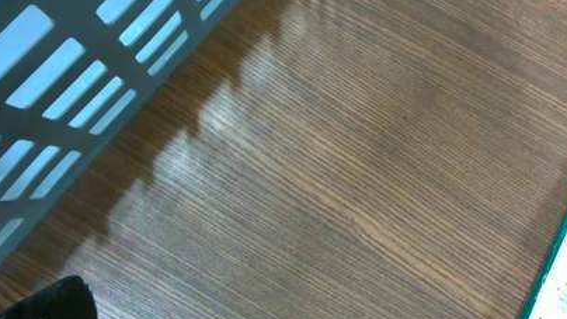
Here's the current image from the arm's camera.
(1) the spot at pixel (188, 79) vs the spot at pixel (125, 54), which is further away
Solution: spot at pixel (188, 79)
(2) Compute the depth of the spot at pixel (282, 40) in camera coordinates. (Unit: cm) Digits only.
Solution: 27.2
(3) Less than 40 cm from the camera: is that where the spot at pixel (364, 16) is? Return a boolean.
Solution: True
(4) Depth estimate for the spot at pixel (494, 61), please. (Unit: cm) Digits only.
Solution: 26.6
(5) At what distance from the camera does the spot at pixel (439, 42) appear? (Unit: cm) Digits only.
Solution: 26.9
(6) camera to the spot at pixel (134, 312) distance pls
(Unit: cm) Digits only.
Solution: 25.3
